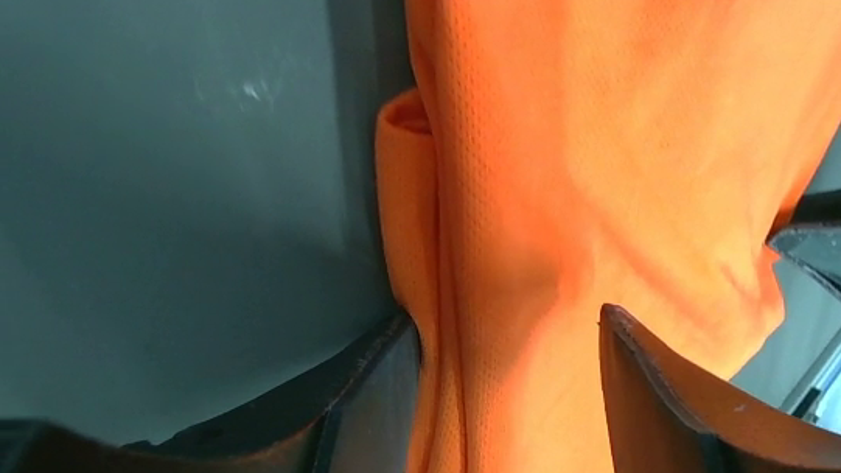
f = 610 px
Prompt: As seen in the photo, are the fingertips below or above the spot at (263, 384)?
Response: above

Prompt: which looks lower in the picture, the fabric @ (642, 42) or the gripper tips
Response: the gripper tips

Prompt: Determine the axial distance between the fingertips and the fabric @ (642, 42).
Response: around 5.1 cm

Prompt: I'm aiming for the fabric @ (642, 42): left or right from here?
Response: right

